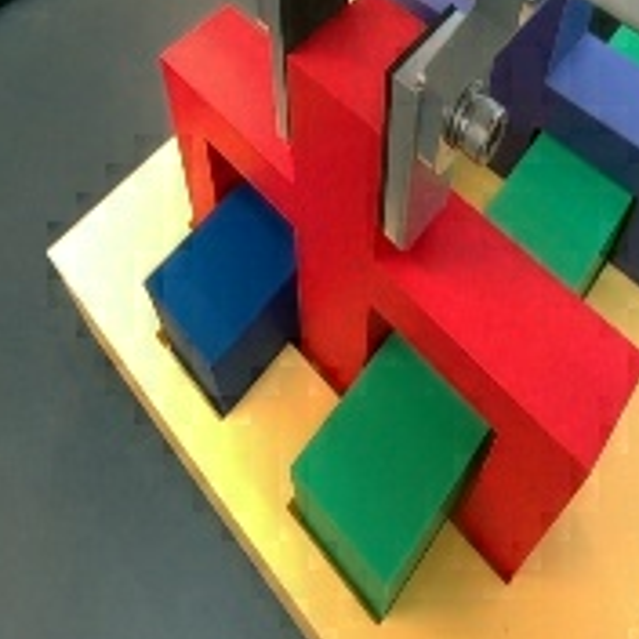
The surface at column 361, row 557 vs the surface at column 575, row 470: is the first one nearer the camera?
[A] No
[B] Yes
A
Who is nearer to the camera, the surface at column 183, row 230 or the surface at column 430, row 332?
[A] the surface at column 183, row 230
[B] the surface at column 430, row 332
B
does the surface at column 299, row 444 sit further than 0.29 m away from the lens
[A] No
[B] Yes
A
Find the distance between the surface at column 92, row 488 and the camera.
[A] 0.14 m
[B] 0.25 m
B
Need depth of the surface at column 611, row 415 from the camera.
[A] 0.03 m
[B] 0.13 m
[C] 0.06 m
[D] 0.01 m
B
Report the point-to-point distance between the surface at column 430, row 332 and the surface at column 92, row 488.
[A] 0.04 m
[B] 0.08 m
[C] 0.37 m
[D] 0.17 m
D
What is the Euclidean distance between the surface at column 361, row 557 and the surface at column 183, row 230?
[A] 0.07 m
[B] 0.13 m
B
